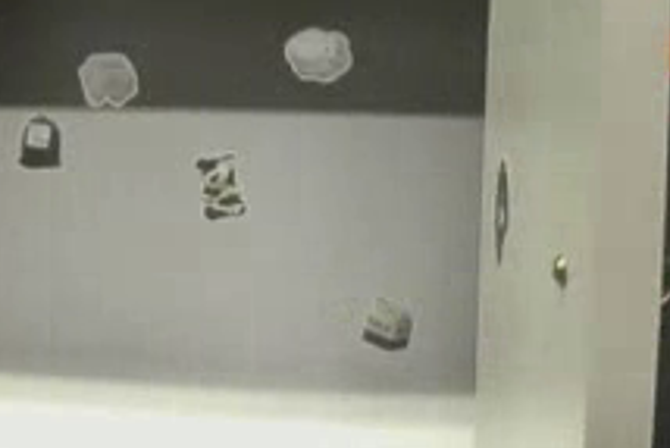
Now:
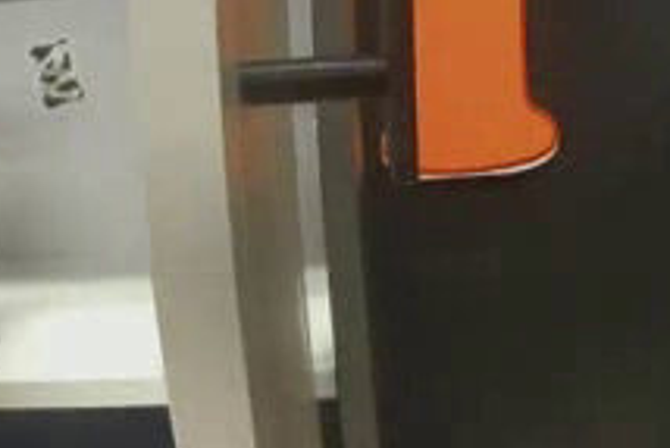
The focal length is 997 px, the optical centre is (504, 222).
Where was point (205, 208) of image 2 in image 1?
[634, 381]
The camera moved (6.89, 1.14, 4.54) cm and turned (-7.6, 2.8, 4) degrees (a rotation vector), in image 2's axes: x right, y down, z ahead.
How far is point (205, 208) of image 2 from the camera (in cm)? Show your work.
Same point in image 1: (634, 381)
Lens distortion: too large to triangulate
Depth by eye ≈ 16.3 cm
